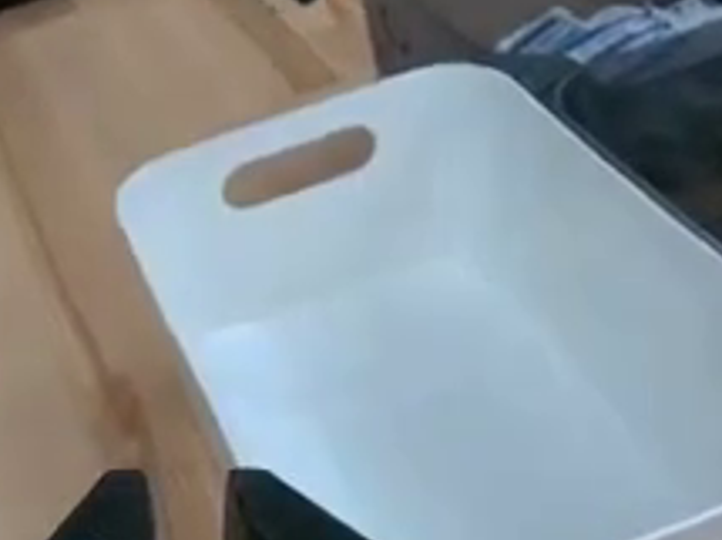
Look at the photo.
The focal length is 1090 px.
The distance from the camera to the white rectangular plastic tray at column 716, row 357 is 31.6 centimeters.
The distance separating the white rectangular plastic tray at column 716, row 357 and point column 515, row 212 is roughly 10.3 centimeters.
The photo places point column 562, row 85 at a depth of 37.8 centimeters.
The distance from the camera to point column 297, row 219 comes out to 40.3 centimeters.
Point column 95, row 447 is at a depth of 37.8 centimeters.
